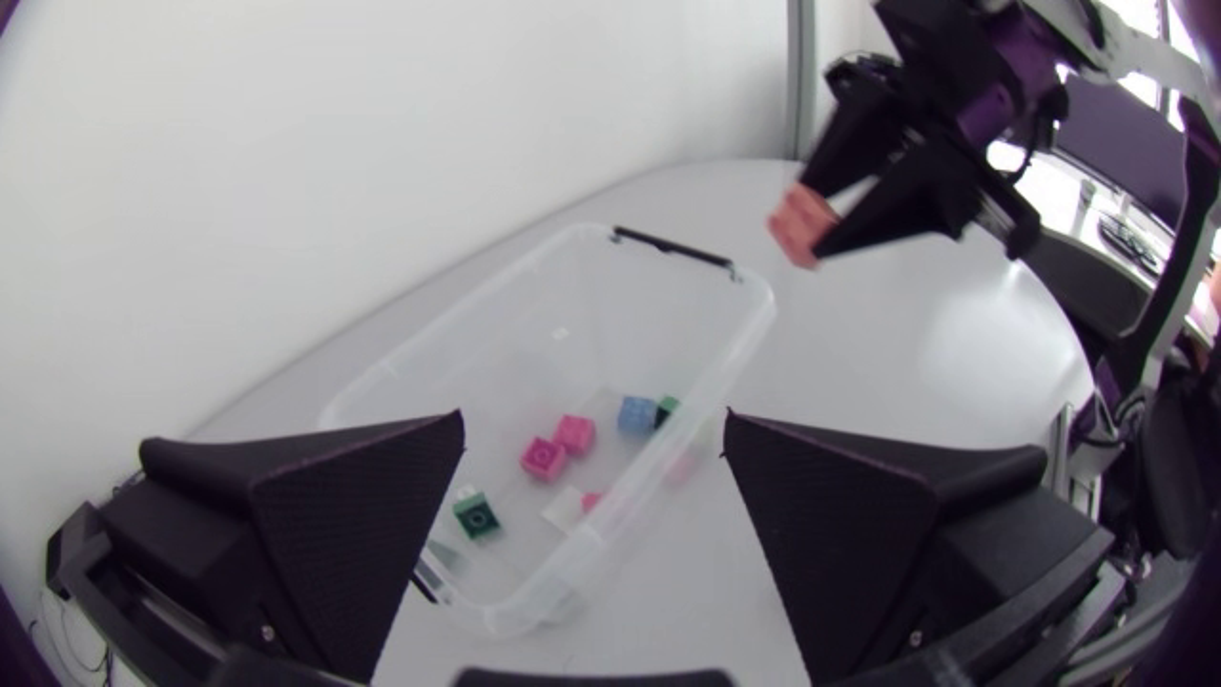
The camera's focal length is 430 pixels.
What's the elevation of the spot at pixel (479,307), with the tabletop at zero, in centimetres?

16.8 centimeters

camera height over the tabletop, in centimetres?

35.9 centimeters

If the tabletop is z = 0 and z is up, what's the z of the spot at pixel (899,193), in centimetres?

28.8 centimeters

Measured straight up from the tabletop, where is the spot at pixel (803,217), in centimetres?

26.2 centimeters

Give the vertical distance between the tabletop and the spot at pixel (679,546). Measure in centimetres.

0.0 centimeters

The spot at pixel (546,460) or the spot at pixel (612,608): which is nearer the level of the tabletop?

the spot at pixel (612,608)

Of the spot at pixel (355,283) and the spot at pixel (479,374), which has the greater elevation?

the spot at pixel (479,374)

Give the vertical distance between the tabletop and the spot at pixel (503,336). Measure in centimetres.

13.5 centimeters

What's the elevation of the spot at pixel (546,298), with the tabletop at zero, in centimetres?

13.9 centimeters

